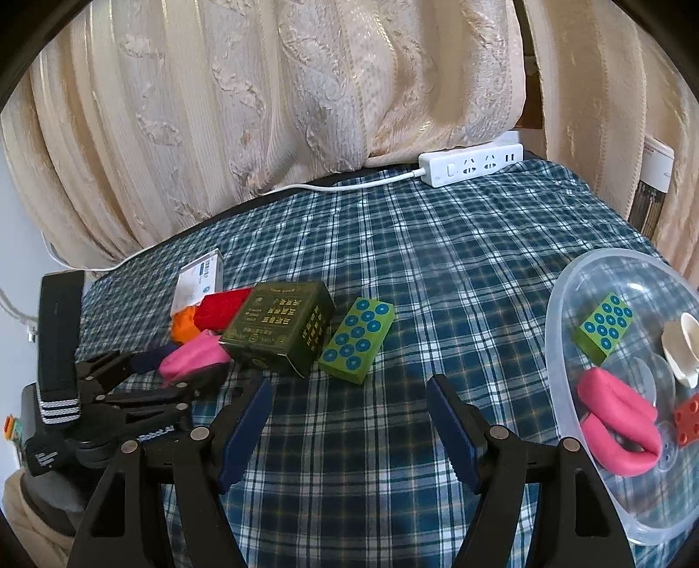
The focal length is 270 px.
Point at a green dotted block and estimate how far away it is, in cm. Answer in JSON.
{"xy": [348, 358], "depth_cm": 16.7}
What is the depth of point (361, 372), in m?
0.161
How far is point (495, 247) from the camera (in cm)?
22.0
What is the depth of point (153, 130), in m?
0.299
